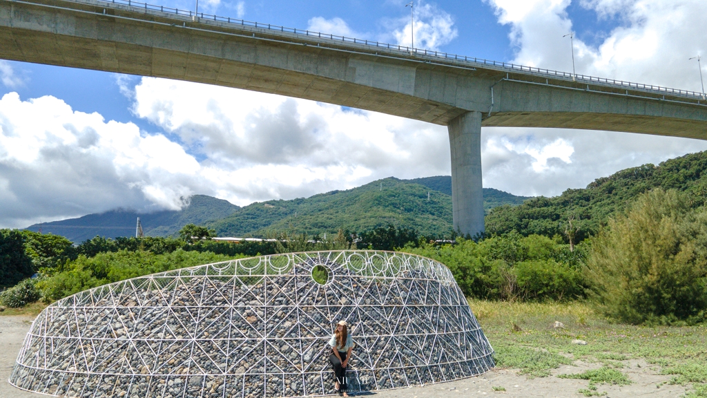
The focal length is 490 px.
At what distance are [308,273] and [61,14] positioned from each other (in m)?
25.1

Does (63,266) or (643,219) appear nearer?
(643,219)

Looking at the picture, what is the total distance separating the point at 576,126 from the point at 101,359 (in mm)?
40240

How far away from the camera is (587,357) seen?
13.1 metres

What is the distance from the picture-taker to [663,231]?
2056 centimetres

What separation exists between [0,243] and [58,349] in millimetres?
30539

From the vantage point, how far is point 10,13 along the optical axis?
85.2ft

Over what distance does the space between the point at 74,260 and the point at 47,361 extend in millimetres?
24243

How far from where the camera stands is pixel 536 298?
95.0 feet

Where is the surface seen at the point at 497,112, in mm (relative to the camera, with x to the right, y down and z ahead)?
(10766, -6429, 36375)

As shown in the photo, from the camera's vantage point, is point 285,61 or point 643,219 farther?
point 285,61

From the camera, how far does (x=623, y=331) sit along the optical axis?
18312 millimetres

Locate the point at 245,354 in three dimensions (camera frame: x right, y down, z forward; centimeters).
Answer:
(-203, 292, 915)

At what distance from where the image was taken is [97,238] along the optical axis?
39562 millimetres

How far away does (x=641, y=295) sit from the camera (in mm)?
20375

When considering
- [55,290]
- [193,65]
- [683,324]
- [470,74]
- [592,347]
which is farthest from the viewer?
[470,74]

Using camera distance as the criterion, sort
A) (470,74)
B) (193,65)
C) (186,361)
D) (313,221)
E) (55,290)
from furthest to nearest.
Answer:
(313,221), (470,74), (193,65), (55,290), (186,361)

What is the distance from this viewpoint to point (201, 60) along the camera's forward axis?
96.4 ft

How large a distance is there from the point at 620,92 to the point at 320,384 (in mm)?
38504

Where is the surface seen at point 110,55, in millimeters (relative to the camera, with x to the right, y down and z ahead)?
(-14431, -8519, 28922)

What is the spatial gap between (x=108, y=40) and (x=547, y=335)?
26991 millimetres

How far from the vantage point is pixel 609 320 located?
21078mm

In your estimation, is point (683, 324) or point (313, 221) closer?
point (683, 324)
